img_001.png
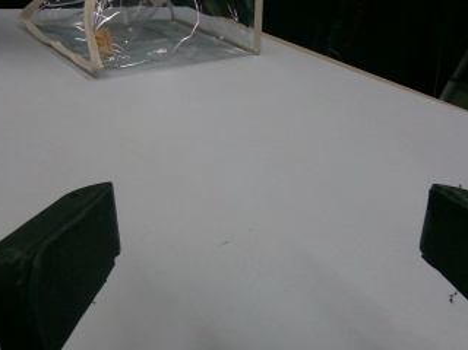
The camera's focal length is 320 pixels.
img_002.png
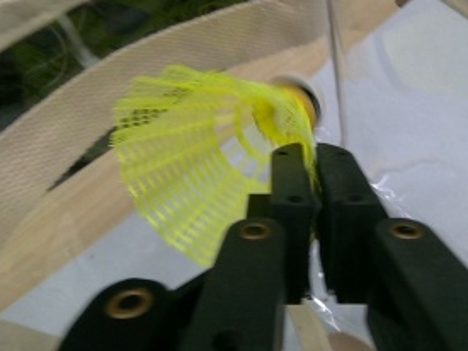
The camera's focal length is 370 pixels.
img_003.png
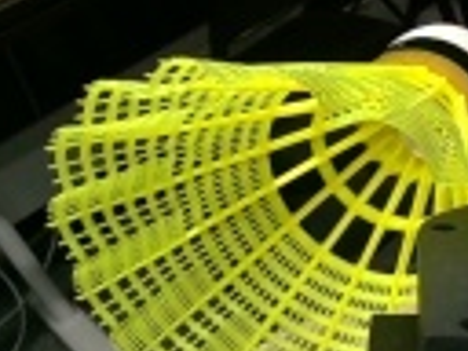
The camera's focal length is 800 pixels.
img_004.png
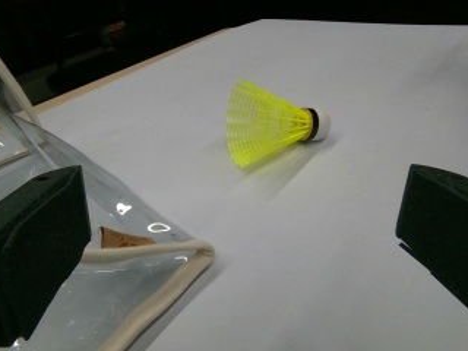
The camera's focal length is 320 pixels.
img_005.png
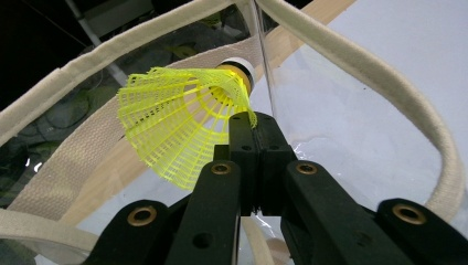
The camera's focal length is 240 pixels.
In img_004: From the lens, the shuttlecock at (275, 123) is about 10 inches away.
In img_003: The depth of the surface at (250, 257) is 7 inches.
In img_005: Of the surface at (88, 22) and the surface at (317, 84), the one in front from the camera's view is the surface at (317, 84).
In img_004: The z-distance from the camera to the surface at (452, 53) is 16 inches.
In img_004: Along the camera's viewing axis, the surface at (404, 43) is 18 inches out.
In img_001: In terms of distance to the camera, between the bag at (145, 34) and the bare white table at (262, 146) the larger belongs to the bag.
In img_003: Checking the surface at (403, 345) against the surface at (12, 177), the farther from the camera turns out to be the surface at (12, 177).
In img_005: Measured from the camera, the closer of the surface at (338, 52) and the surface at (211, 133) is the surface at (338, 52).
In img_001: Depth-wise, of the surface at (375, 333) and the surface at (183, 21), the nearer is the surface at (375, 333).
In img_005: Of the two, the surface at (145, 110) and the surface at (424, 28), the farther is the surface at (424, 28).
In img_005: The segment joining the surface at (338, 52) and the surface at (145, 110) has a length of 5 inches.
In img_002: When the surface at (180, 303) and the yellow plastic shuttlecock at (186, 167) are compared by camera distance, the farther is the yellow plastic shuttlecock at (186, 167).
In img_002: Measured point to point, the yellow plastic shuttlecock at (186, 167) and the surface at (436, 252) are 5 inches apart.
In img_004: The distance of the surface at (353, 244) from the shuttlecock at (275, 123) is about 4 inches.
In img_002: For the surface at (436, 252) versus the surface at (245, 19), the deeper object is the surface at (245, 19).
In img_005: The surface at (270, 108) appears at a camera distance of 13 inches.
